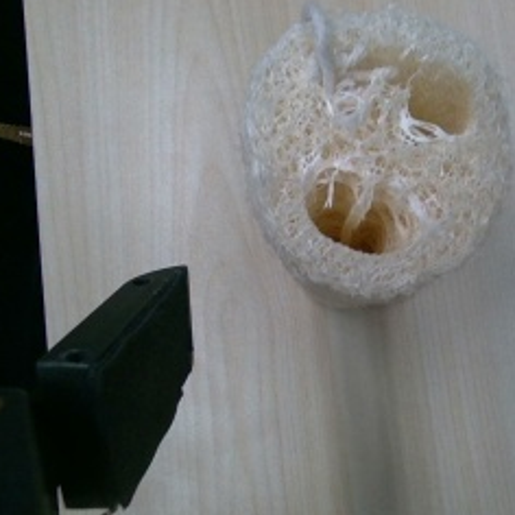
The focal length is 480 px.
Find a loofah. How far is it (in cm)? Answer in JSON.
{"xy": [374, 164], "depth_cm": 10.0}
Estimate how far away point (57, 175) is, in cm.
18.4
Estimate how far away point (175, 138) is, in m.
0.18
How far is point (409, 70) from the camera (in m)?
0.10
